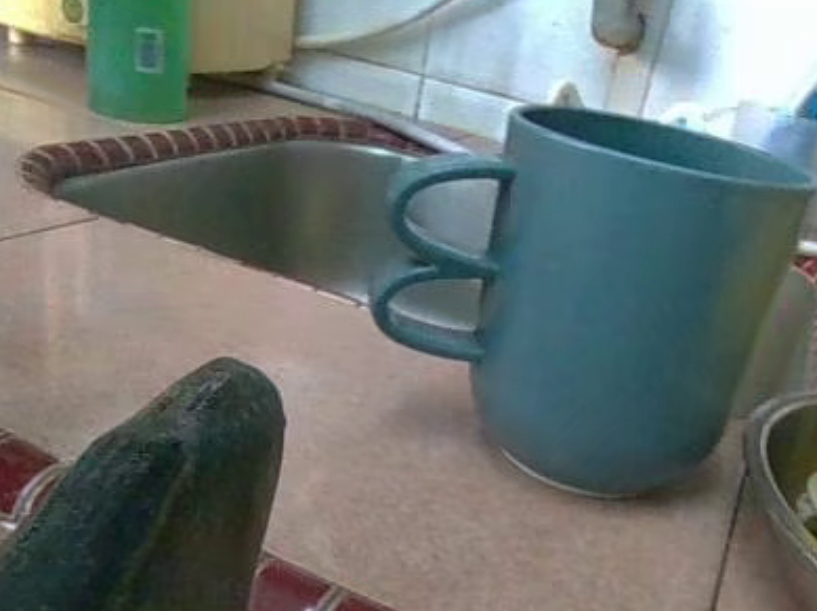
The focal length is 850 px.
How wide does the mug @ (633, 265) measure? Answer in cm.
9.3 cm.
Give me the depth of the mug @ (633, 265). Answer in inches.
8.0 in.
